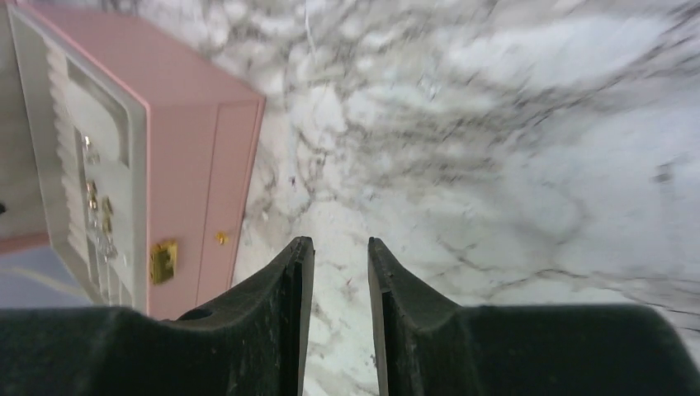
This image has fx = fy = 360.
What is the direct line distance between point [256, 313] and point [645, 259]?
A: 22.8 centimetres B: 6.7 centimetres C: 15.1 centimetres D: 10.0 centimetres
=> C
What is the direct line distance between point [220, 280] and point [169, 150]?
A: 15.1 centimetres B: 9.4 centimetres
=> A
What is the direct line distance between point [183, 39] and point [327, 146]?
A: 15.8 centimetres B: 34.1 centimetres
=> A
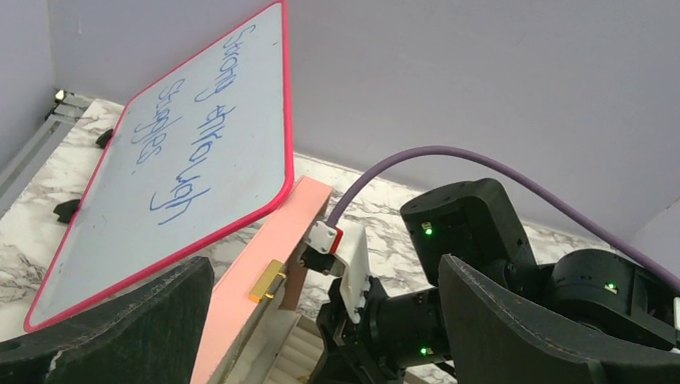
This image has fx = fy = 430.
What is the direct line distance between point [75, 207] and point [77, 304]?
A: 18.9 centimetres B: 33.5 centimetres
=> A
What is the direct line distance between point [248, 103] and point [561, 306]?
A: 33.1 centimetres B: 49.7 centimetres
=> A
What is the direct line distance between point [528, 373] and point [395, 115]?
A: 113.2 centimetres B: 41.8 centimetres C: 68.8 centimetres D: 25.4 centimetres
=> C
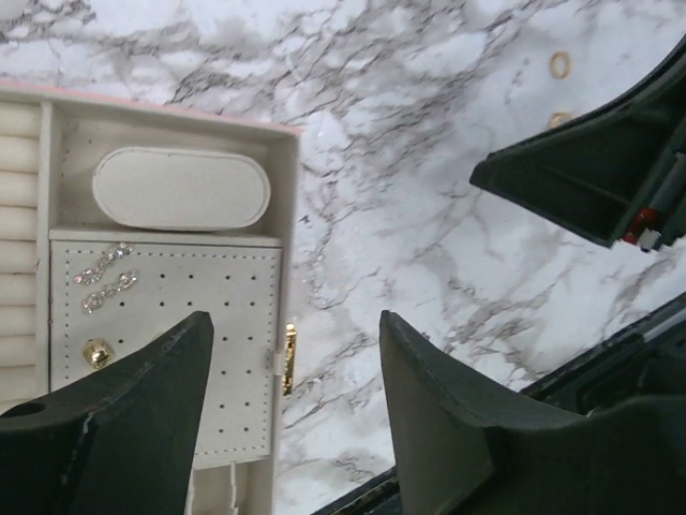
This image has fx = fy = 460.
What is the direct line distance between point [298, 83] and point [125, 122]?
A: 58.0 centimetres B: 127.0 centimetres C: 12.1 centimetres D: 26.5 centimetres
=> C
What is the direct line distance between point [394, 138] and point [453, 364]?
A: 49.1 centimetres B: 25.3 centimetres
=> B
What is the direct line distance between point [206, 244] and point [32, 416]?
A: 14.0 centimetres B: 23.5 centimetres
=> A
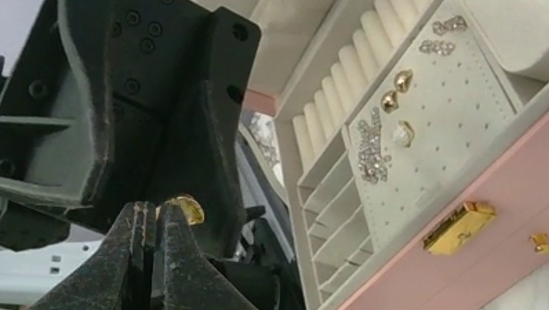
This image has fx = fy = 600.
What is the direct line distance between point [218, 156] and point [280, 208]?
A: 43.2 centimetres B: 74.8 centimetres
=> A
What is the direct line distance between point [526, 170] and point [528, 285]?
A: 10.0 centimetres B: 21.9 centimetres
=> A
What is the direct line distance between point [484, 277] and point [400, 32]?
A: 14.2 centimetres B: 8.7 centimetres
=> A
